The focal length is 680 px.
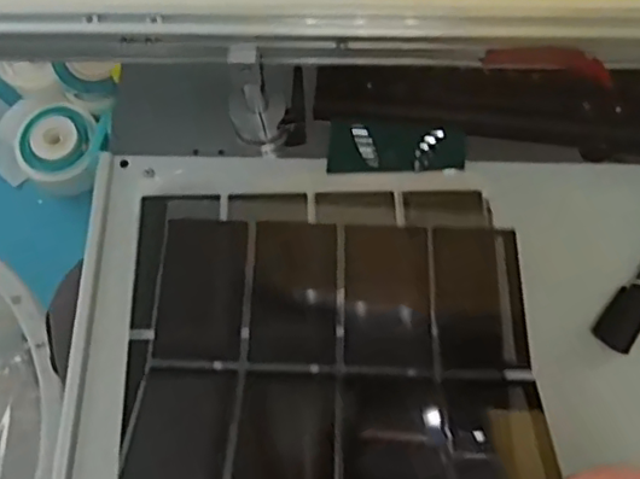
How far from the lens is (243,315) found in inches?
16.83

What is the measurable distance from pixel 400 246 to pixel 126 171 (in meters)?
0.227

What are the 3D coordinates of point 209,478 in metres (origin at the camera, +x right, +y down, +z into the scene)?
(-0.057, 0.117, 0.373)

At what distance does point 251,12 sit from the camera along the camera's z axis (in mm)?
388

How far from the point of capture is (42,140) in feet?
3.701

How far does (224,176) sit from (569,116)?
0.893 feet

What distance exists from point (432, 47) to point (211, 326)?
215 mm

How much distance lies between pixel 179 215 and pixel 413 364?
0.172 metres

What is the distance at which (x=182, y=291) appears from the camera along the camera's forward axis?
0.429 m

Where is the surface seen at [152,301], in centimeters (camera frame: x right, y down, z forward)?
(-10.4, 3.5, 43.1)

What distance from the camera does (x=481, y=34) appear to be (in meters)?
0.390

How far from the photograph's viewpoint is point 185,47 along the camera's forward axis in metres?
0.394

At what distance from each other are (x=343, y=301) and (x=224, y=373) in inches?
3.23

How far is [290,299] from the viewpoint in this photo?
1.409ft

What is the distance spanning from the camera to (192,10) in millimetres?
387

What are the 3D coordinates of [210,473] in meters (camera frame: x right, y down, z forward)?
(-0.057, 0.115, 0.374)

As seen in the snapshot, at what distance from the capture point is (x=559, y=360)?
49.7cm

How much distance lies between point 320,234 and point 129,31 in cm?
17.2
